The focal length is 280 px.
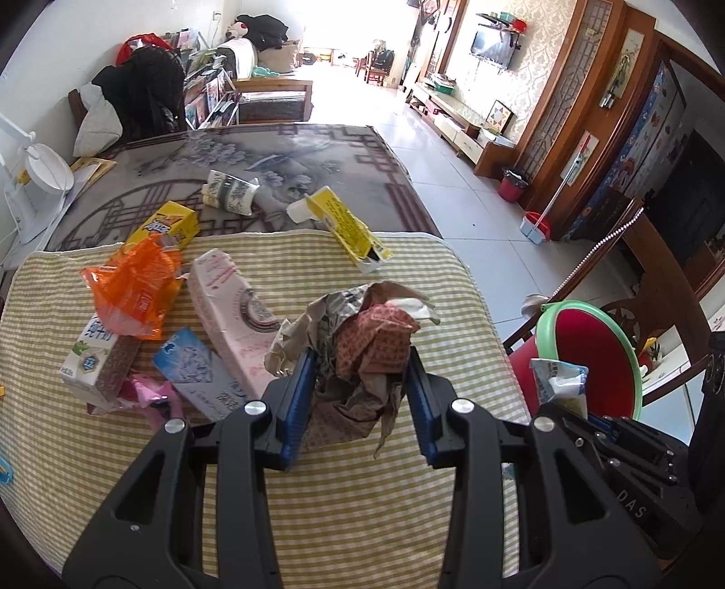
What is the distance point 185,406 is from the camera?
177 millimetres

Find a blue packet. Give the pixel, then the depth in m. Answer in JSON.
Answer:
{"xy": [195, 371], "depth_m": 0.192}

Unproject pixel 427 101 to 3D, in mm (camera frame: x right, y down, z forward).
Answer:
(824, -2272, 2856)

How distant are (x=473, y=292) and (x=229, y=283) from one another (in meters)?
0.297

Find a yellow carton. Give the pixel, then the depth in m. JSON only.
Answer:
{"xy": [348, 226], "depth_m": 0.325}

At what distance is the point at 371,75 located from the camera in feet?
12.266

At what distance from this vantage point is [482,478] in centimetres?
4.6

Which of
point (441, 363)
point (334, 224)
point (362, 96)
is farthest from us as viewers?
point (362, 96)

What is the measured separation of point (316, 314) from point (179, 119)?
987 mm

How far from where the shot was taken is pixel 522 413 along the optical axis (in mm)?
255

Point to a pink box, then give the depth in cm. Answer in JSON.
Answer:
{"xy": [231, 312], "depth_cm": 20.3}

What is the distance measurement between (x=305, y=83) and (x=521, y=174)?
191.8cm

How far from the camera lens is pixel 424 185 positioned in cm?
195.9

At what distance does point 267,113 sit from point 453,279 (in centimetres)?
188.1

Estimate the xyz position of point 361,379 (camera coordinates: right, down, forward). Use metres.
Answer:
(0.000, 0.036, 0.101)

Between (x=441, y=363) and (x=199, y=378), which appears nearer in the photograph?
(x=199, y=378)

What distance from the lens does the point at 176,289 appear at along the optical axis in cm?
23.8

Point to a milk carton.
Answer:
(90, 357)

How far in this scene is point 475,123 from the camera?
223.9 centimetres

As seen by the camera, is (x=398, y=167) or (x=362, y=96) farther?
(x=362, y=96)

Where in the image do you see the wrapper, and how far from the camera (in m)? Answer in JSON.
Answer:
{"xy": [556, 381], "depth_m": 0.138}

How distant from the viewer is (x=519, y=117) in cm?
198.8

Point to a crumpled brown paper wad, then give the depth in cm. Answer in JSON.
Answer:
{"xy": [362, 344], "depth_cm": 9.9}
